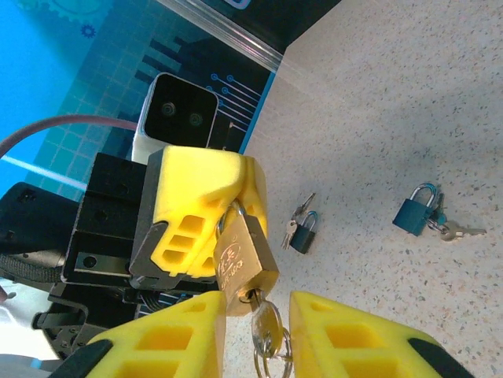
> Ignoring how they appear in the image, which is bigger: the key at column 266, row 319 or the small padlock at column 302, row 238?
The small padlock.
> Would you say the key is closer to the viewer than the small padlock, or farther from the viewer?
Closer.
